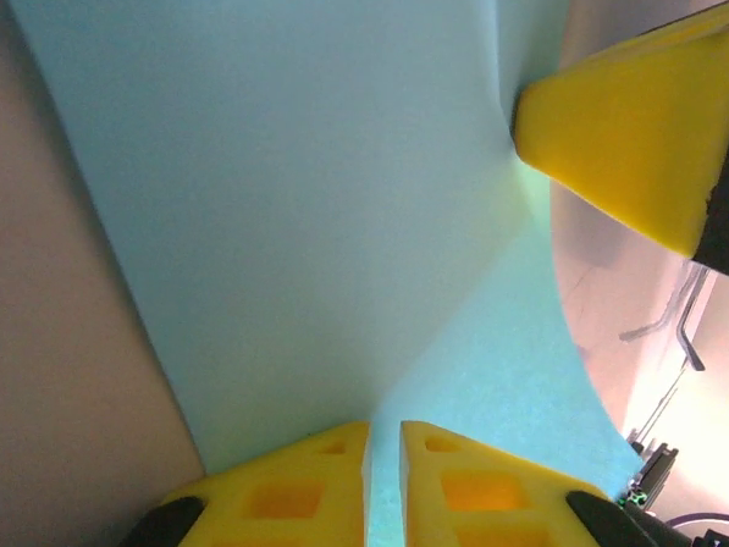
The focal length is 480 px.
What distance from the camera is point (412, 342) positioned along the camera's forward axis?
3.69 inches

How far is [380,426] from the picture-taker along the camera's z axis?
0.312 feet

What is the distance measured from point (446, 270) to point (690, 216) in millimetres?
42

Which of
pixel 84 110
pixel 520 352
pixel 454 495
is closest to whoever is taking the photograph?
pixel 84 110

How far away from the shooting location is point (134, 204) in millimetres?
50

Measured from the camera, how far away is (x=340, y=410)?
86 millimetres

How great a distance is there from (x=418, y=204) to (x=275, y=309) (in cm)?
3.1

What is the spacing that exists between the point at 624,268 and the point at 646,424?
374 mm

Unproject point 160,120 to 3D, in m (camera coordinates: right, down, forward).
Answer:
(-0.021, -0.016, 0.049)

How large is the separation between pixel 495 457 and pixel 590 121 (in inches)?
2.32

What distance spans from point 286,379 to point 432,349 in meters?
0.036

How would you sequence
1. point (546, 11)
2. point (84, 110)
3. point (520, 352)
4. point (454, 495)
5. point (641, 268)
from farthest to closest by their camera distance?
point (641, 268), point (520, 352), point (546, 11), point (454, 495), point (84, 110)

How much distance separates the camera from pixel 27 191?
0.042 metres

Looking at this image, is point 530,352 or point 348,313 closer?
point 348,313

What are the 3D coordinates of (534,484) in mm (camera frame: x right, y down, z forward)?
(23, 29, 66)

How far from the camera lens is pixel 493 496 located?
0.234ft

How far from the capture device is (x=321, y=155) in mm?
65

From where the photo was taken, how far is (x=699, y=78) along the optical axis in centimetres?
6.8

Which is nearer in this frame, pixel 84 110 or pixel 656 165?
pixel 84 110

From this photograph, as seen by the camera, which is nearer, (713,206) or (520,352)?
(713,206)

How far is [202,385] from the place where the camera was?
0.210 feet

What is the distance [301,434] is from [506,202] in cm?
6.4

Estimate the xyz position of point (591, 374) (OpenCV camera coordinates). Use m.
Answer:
(0.105, 0.047, 0.220)
